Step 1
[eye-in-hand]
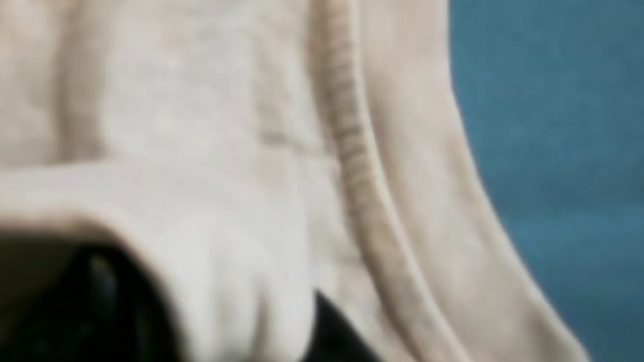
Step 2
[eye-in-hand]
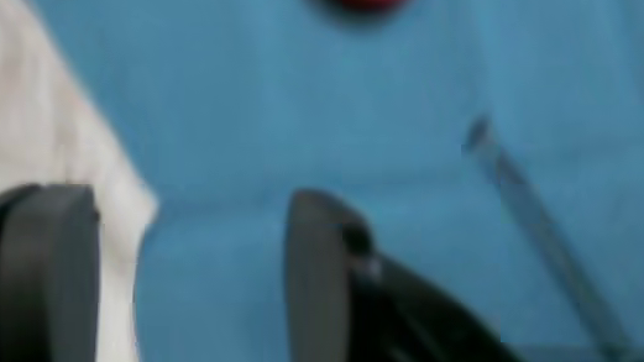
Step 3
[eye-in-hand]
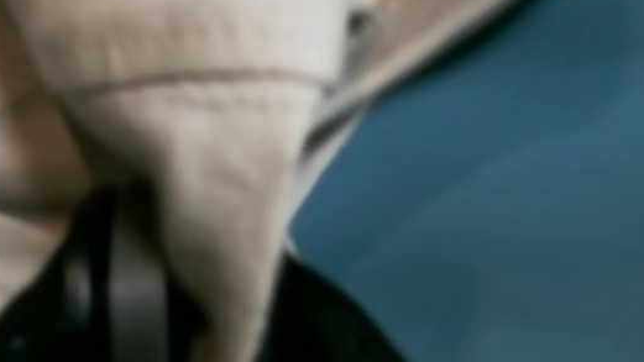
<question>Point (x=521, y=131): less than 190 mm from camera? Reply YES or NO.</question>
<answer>YES.</answer>
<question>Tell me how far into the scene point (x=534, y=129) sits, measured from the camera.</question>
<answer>115 mm.</answer>
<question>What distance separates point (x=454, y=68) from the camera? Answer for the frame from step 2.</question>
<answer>289 mm.</answer>
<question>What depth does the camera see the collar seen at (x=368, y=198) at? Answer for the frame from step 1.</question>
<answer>150 mm.</answer>
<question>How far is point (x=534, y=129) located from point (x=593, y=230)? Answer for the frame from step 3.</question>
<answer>18 mm.</answer>
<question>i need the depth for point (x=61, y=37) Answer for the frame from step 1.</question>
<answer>159 mm.</answer>
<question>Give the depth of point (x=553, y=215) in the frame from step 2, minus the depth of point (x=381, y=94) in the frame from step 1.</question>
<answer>125 mm.</answer>
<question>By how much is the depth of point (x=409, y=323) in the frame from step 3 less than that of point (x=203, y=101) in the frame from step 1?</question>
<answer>36 mm.</answer>
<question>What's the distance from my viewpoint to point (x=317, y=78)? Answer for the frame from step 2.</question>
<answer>268 mm.</answer>
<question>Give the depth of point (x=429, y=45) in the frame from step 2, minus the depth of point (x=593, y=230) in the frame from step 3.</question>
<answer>172 mm.</answer>
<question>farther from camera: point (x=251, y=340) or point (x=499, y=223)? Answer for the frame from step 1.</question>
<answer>Point (x=499, y=223).</answer>
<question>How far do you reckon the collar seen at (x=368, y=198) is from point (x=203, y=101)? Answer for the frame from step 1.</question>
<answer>43 mm.</answer>
